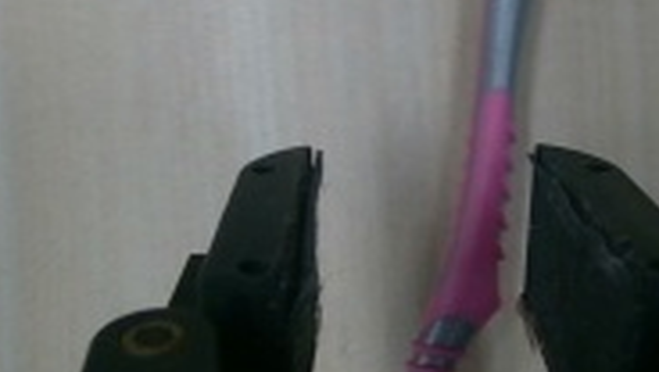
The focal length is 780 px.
Q: Depth to the surface at <467, 309>, please.
A: The distance between the lens and the surface at <467, 309> is 13.2 centimeters.
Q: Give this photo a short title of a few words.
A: Open gripper beside a pink handle
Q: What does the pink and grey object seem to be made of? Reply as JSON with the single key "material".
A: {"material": "plastic"}
Q: Report the depth value at the surface at <524, 1>.
A: In camera coordinates, the surface at <524, 1> has a depth of 13.1 centimeters.
Q: How far does the camera sit from the toothbrush @ <492, 169>?
A: Judging by eye, the toothbrush @ <492, 169> is 13.1 centimeters from the camera.
Q: Please tell me the depth of the surface at <402, 287> as seen from the camera.
A: Measured from the camera, the surface at <402, 287> is 13.5 centimeters away.
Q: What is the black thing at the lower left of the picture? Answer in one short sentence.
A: It is one of the gripper's fingers.
